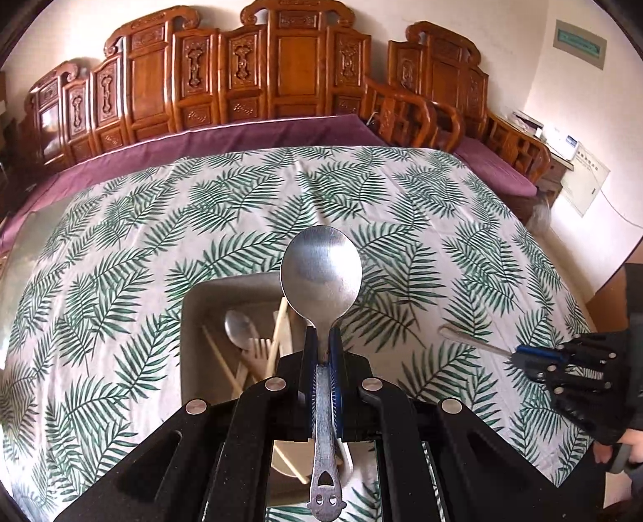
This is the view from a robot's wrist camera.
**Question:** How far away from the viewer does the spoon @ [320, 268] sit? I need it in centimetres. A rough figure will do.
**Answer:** 14

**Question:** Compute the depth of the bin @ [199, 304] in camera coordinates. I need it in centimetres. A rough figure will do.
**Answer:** 23

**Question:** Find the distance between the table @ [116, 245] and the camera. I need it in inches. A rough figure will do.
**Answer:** 13

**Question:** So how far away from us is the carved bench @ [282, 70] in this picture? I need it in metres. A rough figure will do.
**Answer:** 0.90

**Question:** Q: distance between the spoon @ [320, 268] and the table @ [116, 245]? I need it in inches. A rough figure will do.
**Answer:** 15

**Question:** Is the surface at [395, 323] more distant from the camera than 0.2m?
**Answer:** Yes.

